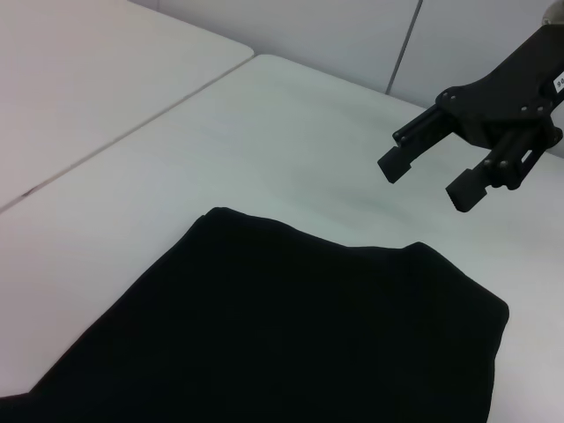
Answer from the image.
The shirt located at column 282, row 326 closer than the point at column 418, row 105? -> Yes
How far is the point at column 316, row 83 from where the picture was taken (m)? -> 0.765 metres
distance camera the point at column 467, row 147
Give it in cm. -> 69.9 centimetres
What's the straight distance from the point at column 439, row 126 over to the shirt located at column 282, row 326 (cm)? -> 19.4 centimetres
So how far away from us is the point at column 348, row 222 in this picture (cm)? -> 50.3 centimetres
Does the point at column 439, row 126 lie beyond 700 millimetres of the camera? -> No
